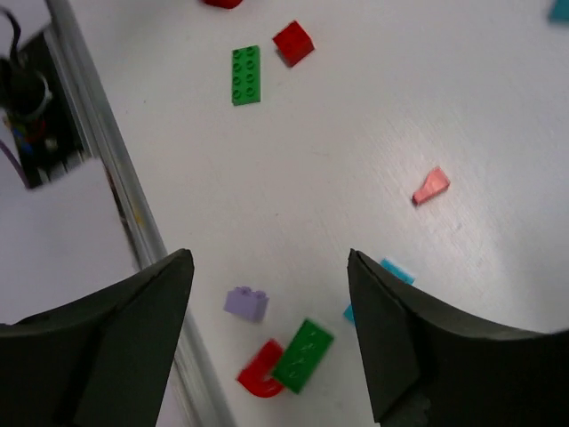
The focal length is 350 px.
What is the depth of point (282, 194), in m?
0.362
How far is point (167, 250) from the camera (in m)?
0.394
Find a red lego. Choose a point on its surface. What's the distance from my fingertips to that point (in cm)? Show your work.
Where the fingertips would meet: at (270, 257), depth: about 14.9 cm
Red lego: at (293, 42), depth: about 36.2 cm
Ahead = object depth - fingertip depth = 36.2 - 14.9 = 21.3 cm
Right of the fingertips: about 1.6 cm
Down from the fingertips: about -20.1 cm
Straight-line distance = sqrt(ahead^2 + right^2 + down^2) = sqrt(21.3^2 + 1.6^2 + (-20.1)^2) = 29.3 cm
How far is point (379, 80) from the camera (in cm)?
34.8
